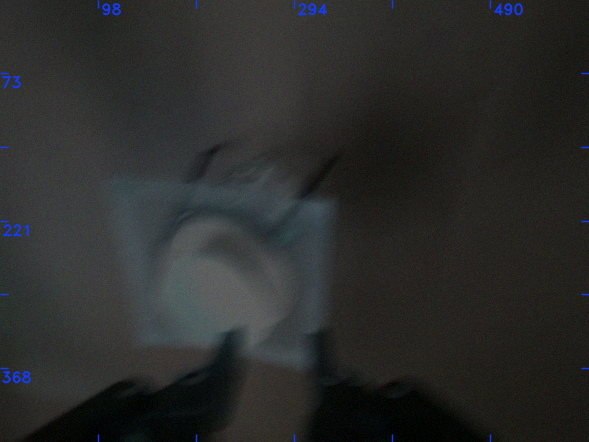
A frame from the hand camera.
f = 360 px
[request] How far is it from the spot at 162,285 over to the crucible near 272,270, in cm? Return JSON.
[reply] {"answer_cm": 6.2}
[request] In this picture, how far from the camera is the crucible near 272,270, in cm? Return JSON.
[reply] {"answer_cm": 19.6}
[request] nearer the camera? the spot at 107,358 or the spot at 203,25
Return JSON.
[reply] {"answer": "spot at 203,25"}
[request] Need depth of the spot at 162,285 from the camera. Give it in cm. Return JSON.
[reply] {"answer_cm": 19.7}
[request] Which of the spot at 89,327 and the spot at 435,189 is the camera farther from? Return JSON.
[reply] {"answer": "spot at 89,327"}
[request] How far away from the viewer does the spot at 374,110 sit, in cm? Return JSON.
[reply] {"answer_cm": 27.9}
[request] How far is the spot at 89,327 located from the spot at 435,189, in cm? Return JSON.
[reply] {"answer_cm": 45.2}
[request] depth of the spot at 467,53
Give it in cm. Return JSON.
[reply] {"answer_cm": 25.0}
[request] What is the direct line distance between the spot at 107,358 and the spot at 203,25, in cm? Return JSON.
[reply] {"answer_cm": 44.6}
